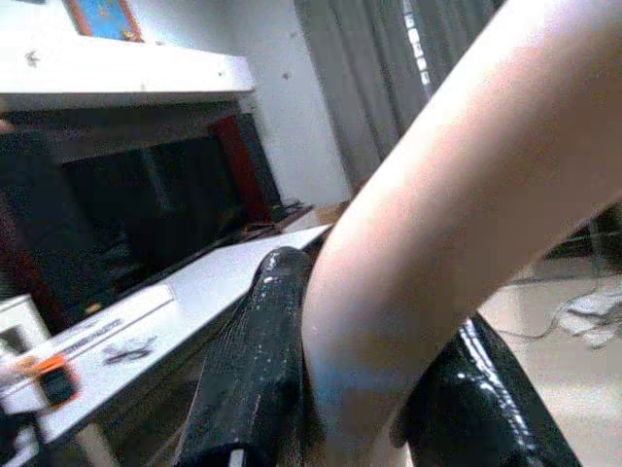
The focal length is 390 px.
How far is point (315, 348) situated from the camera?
6.1cm

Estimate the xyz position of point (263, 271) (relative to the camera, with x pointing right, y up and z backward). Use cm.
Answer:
(-0.9, -0.9, -7.9)

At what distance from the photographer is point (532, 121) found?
0.187ft

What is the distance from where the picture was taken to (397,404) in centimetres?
6.1

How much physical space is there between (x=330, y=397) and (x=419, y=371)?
0.014 meters

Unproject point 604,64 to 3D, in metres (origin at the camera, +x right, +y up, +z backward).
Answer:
(0.039, 0.022, -0.052)

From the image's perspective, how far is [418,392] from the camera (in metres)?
0.060

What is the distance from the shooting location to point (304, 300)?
0.067 metres

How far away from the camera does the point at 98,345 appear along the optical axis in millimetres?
1035

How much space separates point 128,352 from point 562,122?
1080mm

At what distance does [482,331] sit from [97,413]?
87.7 centimetres

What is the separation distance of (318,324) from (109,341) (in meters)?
1.164

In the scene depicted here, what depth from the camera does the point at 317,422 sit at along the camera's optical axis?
0.064m

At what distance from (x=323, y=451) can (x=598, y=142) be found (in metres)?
0.064

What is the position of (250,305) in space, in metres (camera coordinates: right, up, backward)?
(-0.010, -0.013, -0.069)

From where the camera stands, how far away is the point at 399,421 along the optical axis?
0.064m

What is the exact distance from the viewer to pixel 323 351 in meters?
0.060
